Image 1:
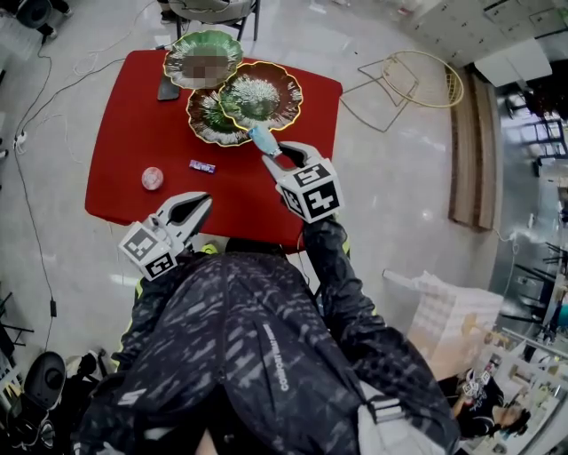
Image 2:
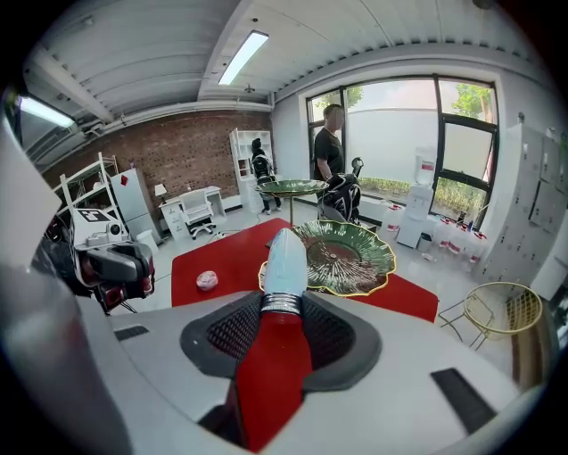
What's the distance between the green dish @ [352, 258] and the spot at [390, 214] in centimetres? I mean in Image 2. 200 centimetres
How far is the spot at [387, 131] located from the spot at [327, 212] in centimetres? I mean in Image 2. 222 centimetres
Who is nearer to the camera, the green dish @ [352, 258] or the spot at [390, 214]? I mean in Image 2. the green dish @ [352, 258]
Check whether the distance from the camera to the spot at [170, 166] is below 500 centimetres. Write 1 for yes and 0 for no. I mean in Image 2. 1
